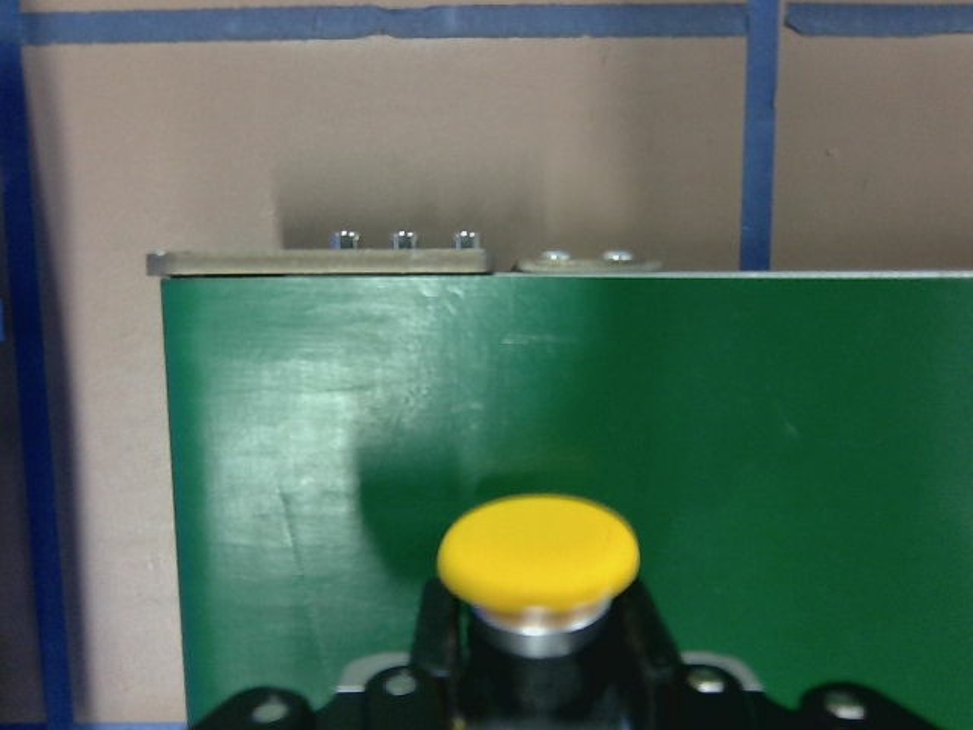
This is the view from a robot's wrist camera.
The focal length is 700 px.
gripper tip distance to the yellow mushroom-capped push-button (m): 0.030
